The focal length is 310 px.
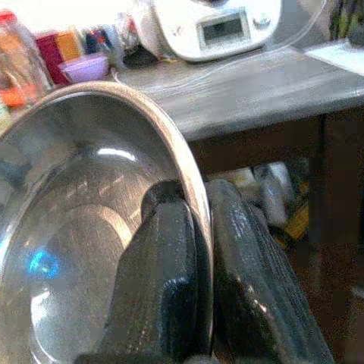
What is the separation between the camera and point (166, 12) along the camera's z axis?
0.75 meters

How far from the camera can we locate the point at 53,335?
146 millimetres

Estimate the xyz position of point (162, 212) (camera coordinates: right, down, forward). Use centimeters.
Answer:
(-0.5, 0.7, 7.5)

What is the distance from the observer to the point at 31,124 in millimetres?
150

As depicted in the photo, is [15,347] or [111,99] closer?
[111,99]

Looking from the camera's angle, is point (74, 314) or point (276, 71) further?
point (276, 71)

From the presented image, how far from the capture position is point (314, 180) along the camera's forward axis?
1.699ft

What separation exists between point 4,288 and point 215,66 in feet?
2.15

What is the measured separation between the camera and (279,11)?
70.4 centimetres

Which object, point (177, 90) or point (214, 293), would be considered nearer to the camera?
point (214, 293)

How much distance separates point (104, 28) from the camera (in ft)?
3.04

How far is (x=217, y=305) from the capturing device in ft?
0.23

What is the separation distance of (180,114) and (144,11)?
57.4 cm

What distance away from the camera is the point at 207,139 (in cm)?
42.2

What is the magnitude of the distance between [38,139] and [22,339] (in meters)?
0.10

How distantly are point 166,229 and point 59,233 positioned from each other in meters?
0.12

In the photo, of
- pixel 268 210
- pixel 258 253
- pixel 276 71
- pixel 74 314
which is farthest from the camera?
pixel 268 210

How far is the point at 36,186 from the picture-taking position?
0.17 m

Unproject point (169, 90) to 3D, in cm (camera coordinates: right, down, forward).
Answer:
(-2.5, -18.2, 61.3)

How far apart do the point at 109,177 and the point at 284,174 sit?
94.8 centimetres

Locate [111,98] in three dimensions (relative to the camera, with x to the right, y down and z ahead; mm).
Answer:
(-27, -32, 117)

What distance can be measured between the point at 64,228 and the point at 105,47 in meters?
0.88

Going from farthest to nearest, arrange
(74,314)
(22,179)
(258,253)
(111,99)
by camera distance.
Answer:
1. (22,179)
2. (74,314)
3. (111,99)
4. (258,253)
